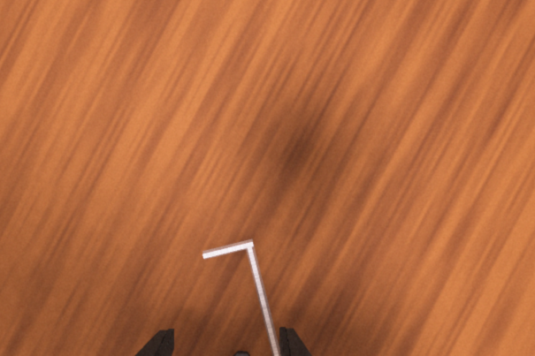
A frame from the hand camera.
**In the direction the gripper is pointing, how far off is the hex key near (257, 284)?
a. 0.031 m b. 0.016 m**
a

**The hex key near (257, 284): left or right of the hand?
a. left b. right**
b

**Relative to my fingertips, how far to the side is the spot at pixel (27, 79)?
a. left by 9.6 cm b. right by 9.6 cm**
a

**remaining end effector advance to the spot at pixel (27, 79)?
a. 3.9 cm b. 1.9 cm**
a

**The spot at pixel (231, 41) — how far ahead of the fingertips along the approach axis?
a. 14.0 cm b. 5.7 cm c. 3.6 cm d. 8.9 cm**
c

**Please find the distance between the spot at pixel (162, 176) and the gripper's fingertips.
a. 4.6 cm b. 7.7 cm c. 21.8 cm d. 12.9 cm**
b

